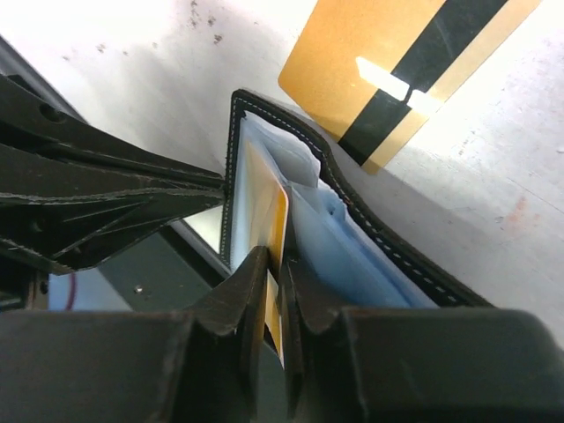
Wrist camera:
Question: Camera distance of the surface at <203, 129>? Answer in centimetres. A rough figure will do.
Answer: 18 centimetres

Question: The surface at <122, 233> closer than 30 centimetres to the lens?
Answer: Yes

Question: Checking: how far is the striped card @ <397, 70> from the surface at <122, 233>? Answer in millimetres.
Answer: 141 millimetres

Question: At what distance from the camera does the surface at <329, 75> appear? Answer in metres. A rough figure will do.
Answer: 0.12 metres

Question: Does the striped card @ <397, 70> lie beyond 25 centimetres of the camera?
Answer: No

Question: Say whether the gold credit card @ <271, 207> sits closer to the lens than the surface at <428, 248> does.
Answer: No

